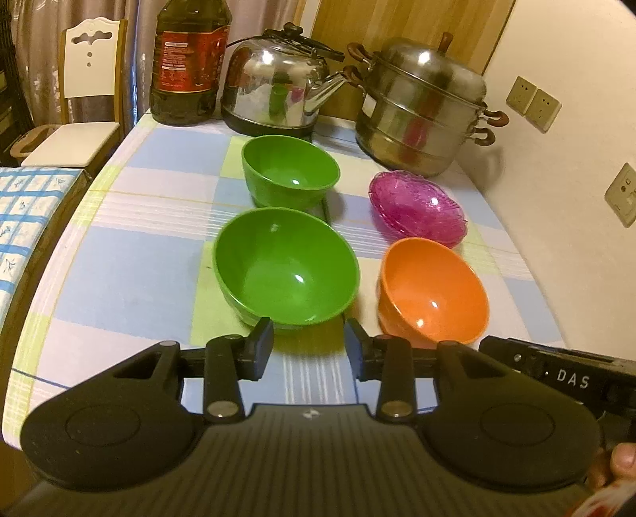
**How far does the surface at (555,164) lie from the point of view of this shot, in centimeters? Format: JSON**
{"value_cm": 46.8}

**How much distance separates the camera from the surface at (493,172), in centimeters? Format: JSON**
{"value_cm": 67.1}

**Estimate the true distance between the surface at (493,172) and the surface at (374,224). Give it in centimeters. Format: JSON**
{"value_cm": 45.7}

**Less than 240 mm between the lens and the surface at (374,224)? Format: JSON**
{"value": false}

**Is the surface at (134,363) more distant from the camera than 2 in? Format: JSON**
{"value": true}

